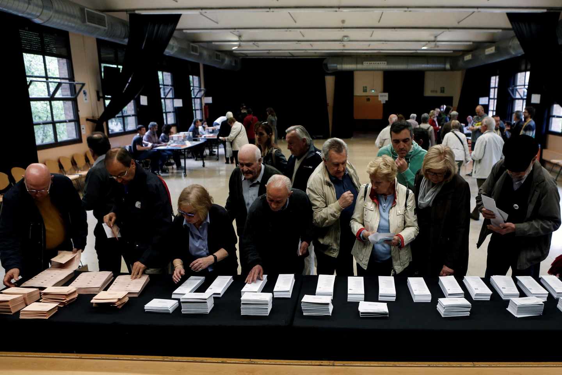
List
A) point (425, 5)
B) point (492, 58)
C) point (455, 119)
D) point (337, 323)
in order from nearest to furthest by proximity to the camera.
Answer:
point (337, 323)
point (425, 5)
point (455, 119)
point (492, 58)

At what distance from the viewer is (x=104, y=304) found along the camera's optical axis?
222 cm

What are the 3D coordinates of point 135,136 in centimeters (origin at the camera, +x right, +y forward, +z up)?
(-371, 1013, 130)

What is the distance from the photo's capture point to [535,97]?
1021 centimetres

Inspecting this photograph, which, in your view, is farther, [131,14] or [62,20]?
[131,14]

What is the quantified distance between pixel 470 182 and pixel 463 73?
39.7 feet

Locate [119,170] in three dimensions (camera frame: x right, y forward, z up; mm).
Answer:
(-1091, 2693, 115)

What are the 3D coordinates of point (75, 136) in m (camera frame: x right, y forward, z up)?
(-4.49, 8.72, 1.12)

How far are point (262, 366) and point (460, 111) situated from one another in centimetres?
1742

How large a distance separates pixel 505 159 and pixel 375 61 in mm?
15251

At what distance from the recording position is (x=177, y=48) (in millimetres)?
10805

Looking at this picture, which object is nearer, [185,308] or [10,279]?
[185,308]

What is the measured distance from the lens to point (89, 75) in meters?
8.91

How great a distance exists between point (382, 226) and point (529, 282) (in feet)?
2.93

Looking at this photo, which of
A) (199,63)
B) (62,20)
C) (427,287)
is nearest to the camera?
(427,287)

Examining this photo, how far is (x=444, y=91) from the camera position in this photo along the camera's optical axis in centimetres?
1983

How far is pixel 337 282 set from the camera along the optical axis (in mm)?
2486

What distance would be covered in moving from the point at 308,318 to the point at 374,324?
1.09ft

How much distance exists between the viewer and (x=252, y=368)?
1.92m

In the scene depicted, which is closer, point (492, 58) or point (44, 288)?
point (44, 288)

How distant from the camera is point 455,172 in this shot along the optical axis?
8.33 feet

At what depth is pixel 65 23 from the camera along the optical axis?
641cm

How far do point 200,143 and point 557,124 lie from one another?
31.2 feet
